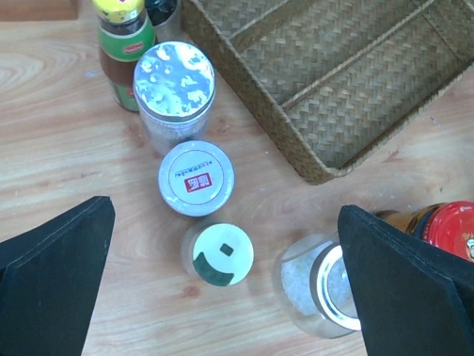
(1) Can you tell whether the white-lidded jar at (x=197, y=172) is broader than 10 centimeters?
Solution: No.
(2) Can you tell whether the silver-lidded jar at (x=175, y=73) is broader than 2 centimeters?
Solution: Yes.
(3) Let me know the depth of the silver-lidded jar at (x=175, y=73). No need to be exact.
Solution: Approx. 28 centimeters.
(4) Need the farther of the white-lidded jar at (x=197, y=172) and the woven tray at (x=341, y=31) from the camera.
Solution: The woven tray.
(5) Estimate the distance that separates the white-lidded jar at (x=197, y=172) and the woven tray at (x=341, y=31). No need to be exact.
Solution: Approx. 27 centimeters.
